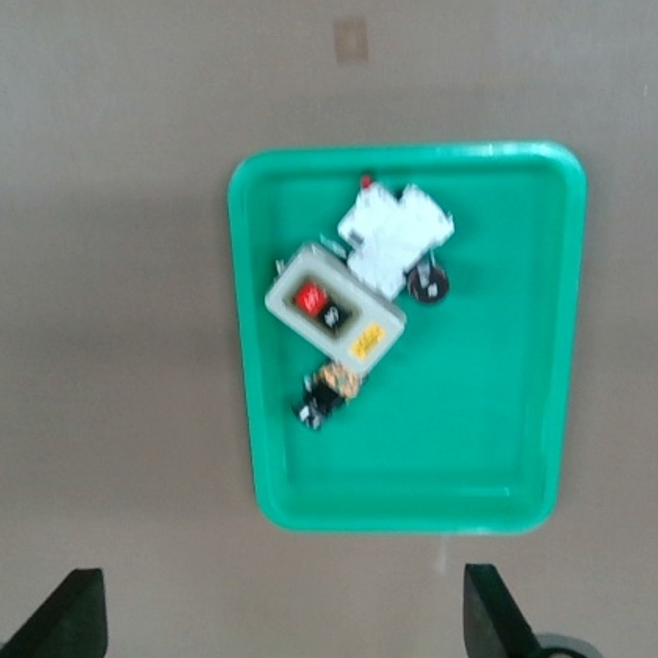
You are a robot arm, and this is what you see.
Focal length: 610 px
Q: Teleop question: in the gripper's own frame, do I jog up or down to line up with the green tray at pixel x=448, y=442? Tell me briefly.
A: The gripper should go down.
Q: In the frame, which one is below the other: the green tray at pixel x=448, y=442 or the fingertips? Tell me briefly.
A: In the frame, the fingertips are below the green tray at pixel x=448, y=442.
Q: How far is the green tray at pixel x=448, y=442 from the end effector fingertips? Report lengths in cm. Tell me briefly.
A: Looks like 39.6 cm.
